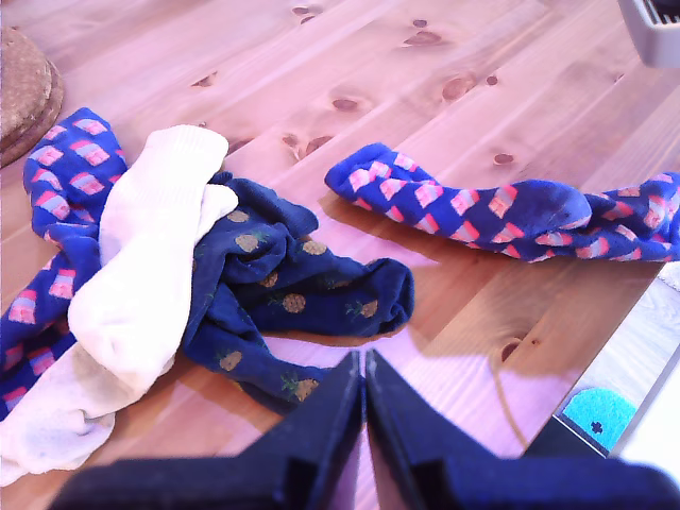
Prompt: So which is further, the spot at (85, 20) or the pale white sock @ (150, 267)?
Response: The spot at (85, 20)

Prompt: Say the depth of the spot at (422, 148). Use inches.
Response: 16.8 inches

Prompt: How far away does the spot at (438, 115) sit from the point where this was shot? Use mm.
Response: 448 millimeters

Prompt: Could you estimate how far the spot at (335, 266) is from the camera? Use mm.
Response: 314 millimeters

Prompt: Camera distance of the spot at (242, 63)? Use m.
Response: 0.476 meters

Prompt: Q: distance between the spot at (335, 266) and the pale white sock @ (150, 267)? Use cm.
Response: 11.4 centimeters

